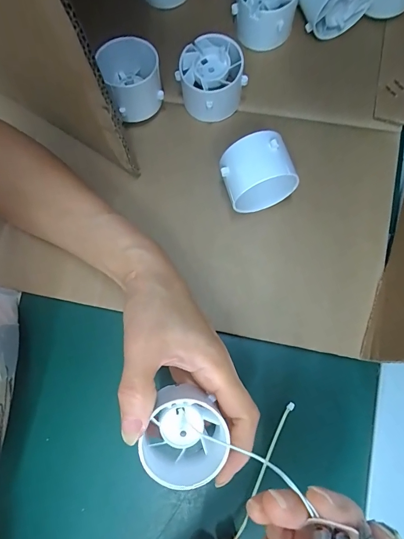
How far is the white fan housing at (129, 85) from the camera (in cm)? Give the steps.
Edges: (116, 37), (150, 119)
Real span ~ 7.0 cm
Apparent span = sqrt((150 - 116)**2 + (119 - 37)**2) = 89 px
Focal length ~ 340 px
Depth = focal length * real span / apparent span = 340 * 7.0 / 89 = 26.7 cm
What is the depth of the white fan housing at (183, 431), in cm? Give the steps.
Edges: (183, 383), (183, 490)
Real span ~ 6.4 cm
Apparent span = 490 - 383 = 107 px
Depth = focal length * real span / apparent span = 340 * 6.4 / 107 = 20.3 cm
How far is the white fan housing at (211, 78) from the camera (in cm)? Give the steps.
Edges: (211, 32), (211, 123)
Real span ~ 7.1 cm
Apparent span = 123 - 32 = 91 px
Depth = focal length * real span / apparent span = 340 * 7.1 / 91 = 26.5 cm
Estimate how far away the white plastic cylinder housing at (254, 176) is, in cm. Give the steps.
Edges: (242, 137), (271, 206)
Real span ~ 5.5 cm
Apparent span = sqrt((271 - 242)**2 + (206 - 137)**2) = 75 px
Depth = focal length * real span / apparent span = 340 * 5.5 / 75 = 24.9 cm
